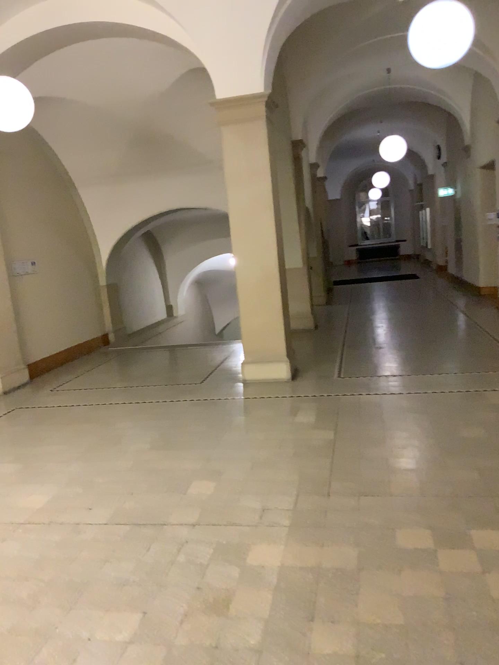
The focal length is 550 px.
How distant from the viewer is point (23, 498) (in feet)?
13.1

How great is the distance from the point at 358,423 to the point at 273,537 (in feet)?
6.17

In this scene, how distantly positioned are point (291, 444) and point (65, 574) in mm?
2080

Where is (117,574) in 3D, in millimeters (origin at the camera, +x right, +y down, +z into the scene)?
(-702, 1330, 2941)

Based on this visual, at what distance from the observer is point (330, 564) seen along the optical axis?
9.36 ft

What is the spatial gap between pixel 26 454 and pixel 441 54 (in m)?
4.80

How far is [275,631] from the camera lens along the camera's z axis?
7.90ft

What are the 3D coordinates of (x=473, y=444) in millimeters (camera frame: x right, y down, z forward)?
(1707, 905, 4184)

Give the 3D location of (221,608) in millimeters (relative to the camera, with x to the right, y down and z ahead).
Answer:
(-130, 1335, 2600)

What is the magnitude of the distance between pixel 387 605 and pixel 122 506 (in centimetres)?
190

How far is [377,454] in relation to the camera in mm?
4137

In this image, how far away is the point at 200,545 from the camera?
3.14 metres

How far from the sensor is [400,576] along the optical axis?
2.69 metres

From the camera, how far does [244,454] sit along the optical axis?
14.5 ft

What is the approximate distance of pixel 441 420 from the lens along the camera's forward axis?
4680 mm

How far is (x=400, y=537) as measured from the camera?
303 cm
